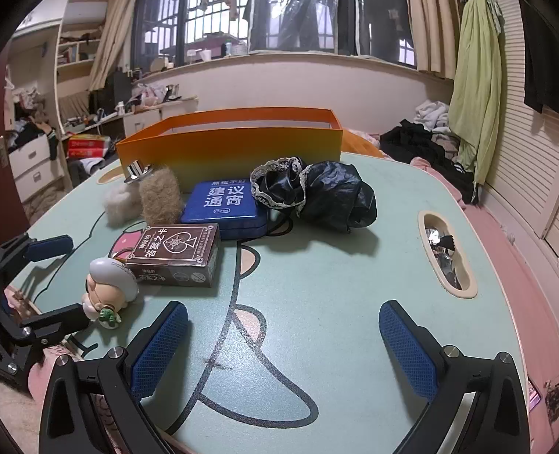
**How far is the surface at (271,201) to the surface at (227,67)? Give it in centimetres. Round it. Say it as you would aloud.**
One hundred sixty-four centimetres

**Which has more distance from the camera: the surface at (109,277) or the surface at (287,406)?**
The surface at (109,277)

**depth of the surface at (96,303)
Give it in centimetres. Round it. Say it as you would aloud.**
Nine centimetres

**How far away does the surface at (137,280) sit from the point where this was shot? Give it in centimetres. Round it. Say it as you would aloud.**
Thirteen centimetres

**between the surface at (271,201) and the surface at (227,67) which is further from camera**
The surface at (227,67)

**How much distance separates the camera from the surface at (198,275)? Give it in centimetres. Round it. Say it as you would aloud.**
Twelve centimetres

